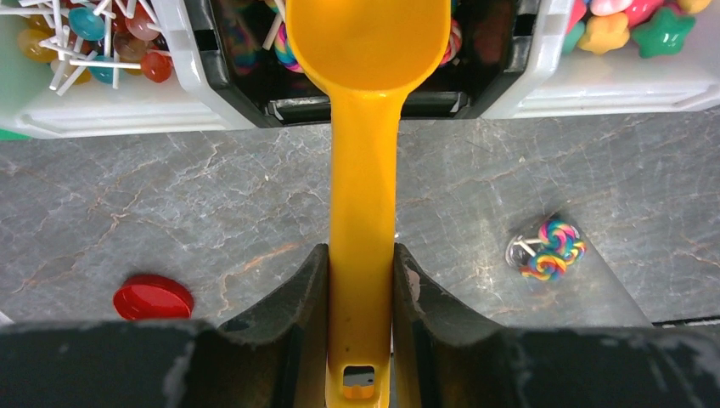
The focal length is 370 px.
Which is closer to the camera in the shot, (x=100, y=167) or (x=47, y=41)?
(x=47, y=41)

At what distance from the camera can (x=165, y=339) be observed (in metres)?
0.033

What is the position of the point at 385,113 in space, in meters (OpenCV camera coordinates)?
(0.007, -0.030, 0.122)

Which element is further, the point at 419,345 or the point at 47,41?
the point at 47,41

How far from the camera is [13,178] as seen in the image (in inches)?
9.92

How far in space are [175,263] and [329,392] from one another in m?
0.238

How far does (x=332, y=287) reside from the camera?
0.393 feet

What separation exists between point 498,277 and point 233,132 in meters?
0.242

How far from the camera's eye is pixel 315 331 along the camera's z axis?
0.287 ft

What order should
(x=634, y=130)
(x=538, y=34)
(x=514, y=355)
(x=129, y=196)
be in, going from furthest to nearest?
(x=129, y=196) → (x=634, y=130) → (x=538, y=34) → (x=514, y=355)

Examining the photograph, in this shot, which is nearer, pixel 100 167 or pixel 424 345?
pixel 424 345

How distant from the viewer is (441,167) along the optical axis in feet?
0.823

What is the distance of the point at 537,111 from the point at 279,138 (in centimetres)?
15.3

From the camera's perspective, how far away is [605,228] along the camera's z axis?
28.5 centimetres

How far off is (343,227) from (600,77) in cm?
15.4

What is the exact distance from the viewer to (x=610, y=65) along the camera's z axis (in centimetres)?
18.4

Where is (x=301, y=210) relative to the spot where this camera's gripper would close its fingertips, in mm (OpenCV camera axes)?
(-45, -15, 122)

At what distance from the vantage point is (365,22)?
12.3cm

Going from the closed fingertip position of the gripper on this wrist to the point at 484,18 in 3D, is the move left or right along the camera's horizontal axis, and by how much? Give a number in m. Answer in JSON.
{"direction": "right", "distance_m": 0.050}

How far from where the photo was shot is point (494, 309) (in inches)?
13.51

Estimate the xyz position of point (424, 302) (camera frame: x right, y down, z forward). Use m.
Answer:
(0.014, 0.023, 0.088)

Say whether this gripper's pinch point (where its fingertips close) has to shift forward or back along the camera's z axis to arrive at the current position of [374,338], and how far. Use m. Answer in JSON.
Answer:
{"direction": "back", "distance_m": 0.031}

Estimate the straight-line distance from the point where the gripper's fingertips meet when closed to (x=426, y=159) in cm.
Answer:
11.7

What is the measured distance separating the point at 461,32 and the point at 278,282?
240 millimetres

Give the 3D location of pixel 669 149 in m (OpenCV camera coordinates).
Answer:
(0.204, -0.038, 0.244)

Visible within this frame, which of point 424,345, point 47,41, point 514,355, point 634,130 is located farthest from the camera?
point 634,130
